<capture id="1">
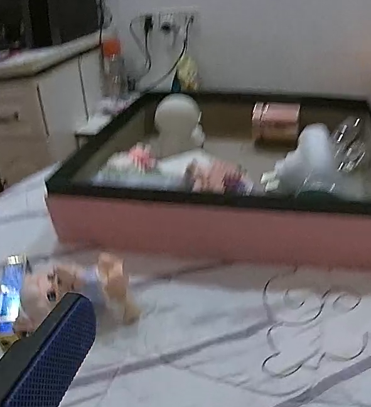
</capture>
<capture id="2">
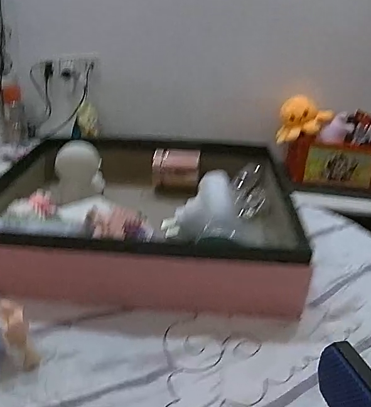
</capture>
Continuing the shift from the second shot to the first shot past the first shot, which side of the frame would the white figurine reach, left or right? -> Right.
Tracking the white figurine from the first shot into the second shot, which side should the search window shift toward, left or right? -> Left.
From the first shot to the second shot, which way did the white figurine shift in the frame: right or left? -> Left.
